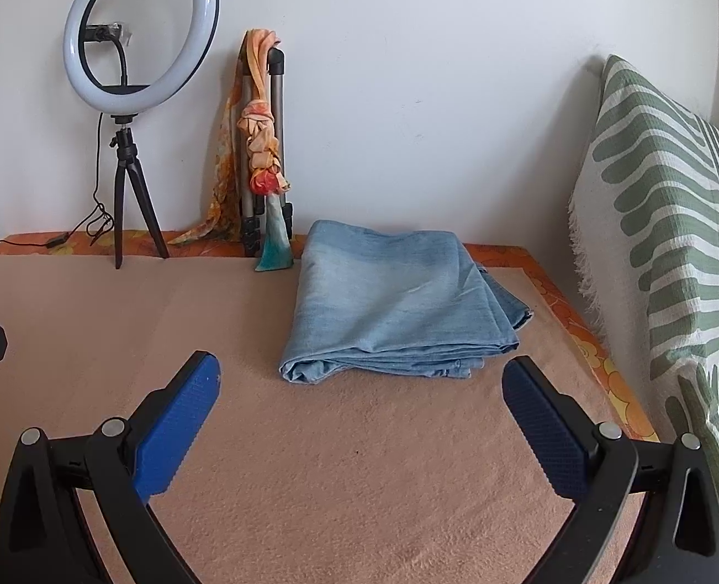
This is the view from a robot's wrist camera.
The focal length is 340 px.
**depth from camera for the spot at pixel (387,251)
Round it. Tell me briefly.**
Somewhere near 19 inches.

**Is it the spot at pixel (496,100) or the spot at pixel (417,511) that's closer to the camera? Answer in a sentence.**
I'd say the spot at pixel (417,511).

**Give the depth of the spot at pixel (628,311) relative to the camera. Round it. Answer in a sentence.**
The depth is 16 inches.

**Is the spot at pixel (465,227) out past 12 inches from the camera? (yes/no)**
yes

